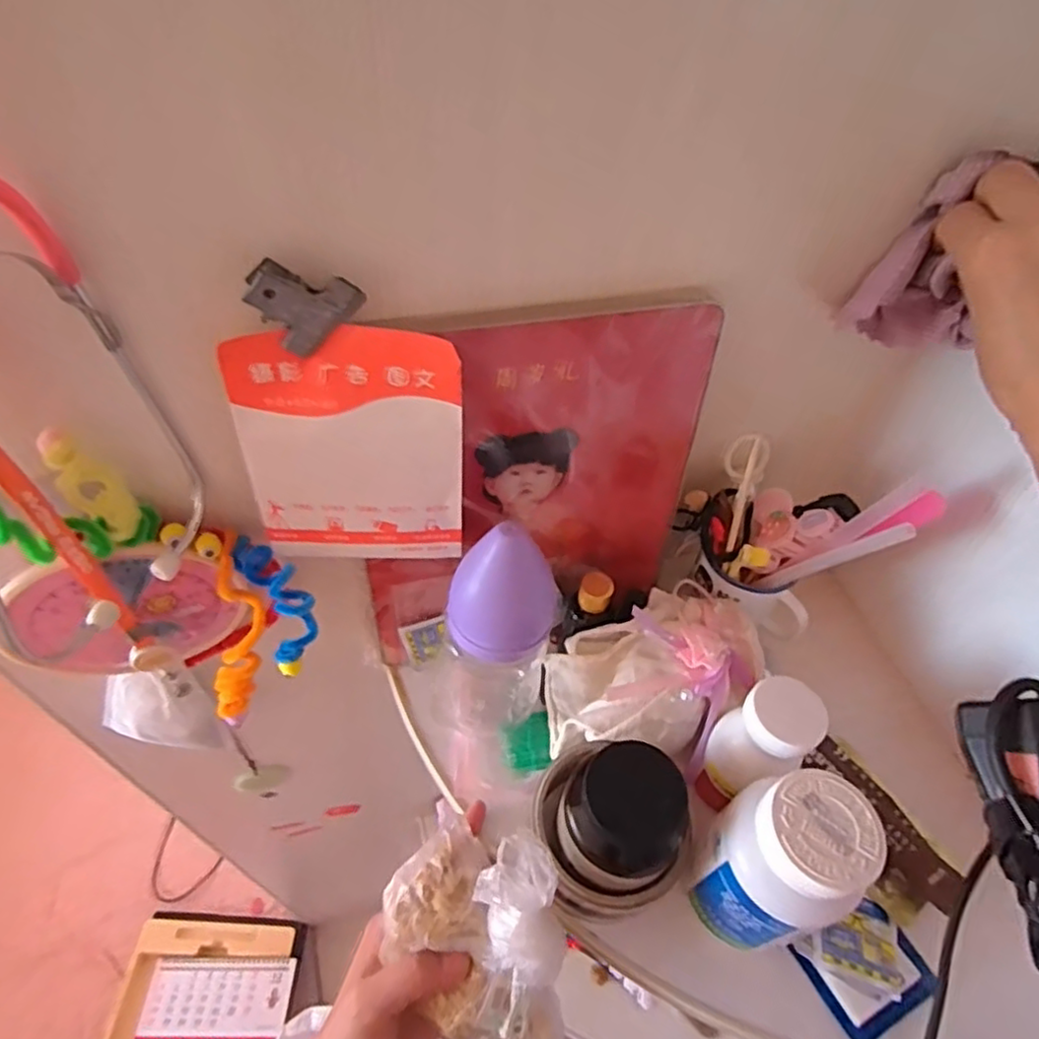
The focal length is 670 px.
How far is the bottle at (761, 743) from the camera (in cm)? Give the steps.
Endpoints: (702, 801), (814, 691)
Real size ≈ 8.8 cm
Size in the image = √((814 - 702)² + (801 - 691)²) = 157 px
Distance = focal length · real size / size in the image = 670 · 8.8 / 157 = 37.6 cm
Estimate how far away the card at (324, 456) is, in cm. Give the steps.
Endpoints: (220, 377), (462, 377)
Real size ≈ 11.9 cm
Size in the image = 462 - 220 = 242 px
Distance = focal length · real size / size in the image = 670 · 11.9 / 242 = 32.9 cm
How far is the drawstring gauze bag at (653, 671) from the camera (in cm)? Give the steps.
Endpoints: (544, 673), (764, 673)
Real size ≈ 13.8 cm
Size in the image = 764 - 544 = 220 px
Distance = focal length · real size / size in the image = 670 · 13.8 / 220 = 42.0 cm
